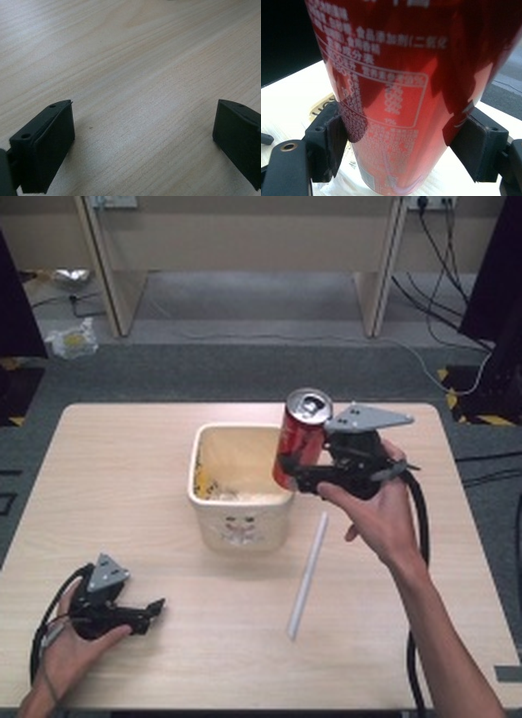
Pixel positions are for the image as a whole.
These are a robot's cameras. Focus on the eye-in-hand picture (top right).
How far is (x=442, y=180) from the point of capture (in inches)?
12.22

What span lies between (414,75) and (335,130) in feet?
0.161

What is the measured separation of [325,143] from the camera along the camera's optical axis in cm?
6.9

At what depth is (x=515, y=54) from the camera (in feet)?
6.085

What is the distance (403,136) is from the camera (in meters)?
0.063

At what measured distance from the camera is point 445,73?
1.78 inches

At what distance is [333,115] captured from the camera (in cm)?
7.9

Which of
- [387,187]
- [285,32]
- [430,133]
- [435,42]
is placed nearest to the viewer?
[435,42]

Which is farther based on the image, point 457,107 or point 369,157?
point 369,157

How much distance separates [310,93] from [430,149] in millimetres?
454

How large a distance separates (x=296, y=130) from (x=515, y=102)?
4.936 ft

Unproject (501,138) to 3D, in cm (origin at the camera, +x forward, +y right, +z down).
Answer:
(7.0, 4.2, 1.5)

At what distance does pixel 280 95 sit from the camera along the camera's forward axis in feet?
1.488

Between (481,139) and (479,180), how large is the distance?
0.060ft

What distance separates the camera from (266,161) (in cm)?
32.3

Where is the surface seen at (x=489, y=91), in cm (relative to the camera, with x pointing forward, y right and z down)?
(144.7, 76.9, -4.9)

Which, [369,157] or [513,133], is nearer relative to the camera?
[369,157]
